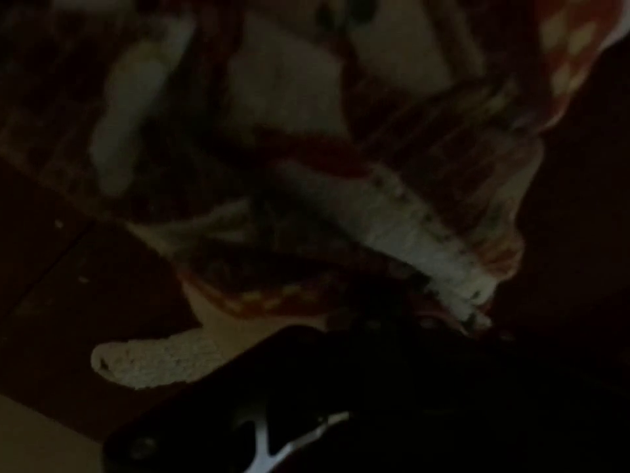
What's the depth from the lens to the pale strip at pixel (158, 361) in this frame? The pale strip at pixel (158, 361) sits about 28.7cm away.
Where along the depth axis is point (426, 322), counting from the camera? Depth: 13.0cm.
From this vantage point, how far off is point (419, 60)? It's about 11.0cm away.
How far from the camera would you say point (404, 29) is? Depth: 10.7cm.
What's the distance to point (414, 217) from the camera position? 12.8cm, roughly.
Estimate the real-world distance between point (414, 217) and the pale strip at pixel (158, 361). approx 21.6cm
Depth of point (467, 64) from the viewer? Depth: 11.0cm.
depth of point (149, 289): Looks like 24.7cm.
